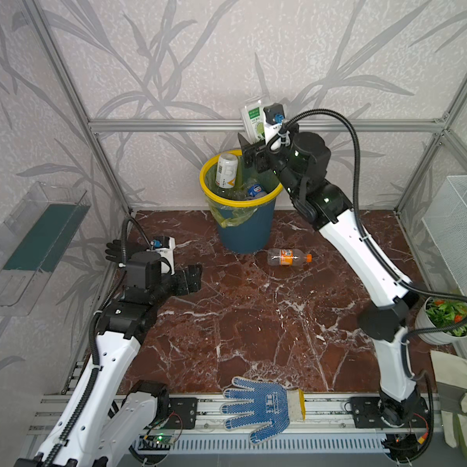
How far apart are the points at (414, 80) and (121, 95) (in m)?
0.923
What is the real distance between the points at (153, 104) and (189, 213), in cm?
45.1
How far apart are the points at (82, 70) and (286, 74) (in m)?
0.606
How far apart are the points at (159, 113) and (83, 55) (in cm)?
24.6
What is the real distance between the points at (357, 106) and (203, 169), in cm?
55.3
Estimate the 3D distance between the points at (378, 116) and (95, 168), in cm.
102.2
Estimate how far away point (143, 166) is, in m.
1.118
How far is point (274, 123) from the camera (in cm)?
54.6
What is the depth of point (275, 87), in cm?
89.5
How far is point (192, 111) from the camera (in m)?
0.949
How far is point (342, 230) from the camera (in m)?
0.521
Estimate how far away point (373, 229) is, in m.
1.180
